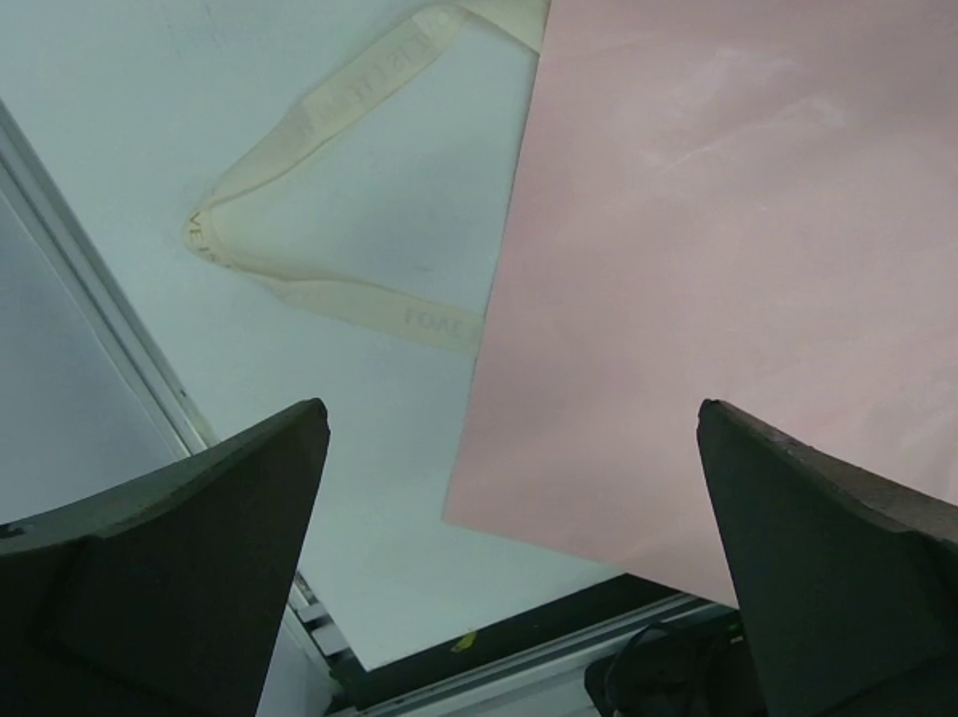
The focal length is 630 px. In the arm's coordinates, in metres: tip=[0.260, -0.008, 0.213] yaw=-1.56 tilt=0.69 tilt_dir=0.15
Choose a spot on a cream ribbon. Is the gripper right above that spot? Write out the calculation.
Cream ribbon: pixel (329, 108)
Spot straight below the gripper: (559, 301)
Offset right in the image ≈ -0.123 m
Offset up in the image ≈ 0.102 m
Image right, in the arm's axes = (cos(yaw), sin(yaw)) = (cos(-1.56), sin(-1.56)) = (0.011, -1.000)
Image up, in the arm's axes = (-sin(yaw), cos(yaw)) = (1.000, 0.011)
Move = offset right × image right + offset up × image up = -0.123 × (0.011, -1.000) + 0.102 × (1.000, 0.011) = (0.101, 0.124) m
New position = tip + move = (0.260, -0.008) + (0.101, 0.124) = (0.361, 0.116) m
Distance to move = √(0.101² + 0.124²) = 0.160 m
Lined up (within 0.02 m)? 0.160 ≥ 0.02, so no
